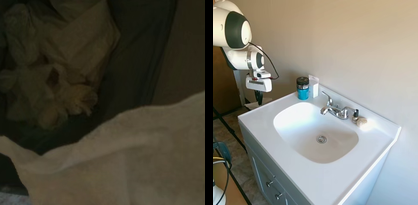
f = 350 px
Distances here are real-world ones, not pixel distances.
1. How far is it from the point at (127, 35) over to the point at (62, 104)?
about 0.192 m
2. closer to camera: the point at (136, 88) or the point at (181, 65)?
the point at (181, 65)
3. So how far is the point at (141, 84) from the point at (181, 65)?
about 0.098 m
